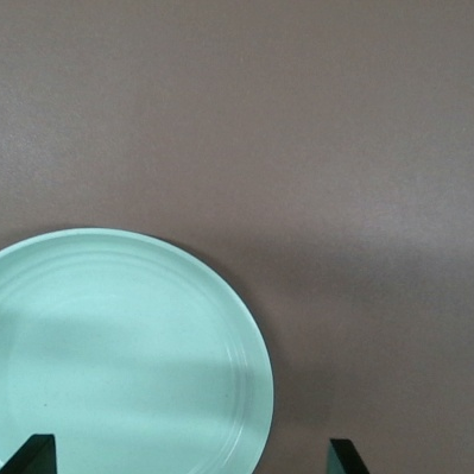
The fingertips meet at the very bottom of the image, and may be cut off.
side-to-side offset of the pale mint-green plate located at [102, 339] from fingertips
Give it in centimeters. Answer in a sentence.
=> The side offset from the fingertips to the pale mint-green plate works out to 6.1 cm left.
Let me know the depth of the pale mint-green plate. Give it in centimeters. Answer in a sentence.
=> Looking through the camera, the pale mint-green plate is about 27.5 cm away.
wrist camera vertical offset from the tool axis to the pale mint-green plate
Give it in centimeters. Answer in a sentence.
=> In the wrist view, the vertical jog that puts the tool tip in line with the pale mint-green plate is 2.3 cm up.
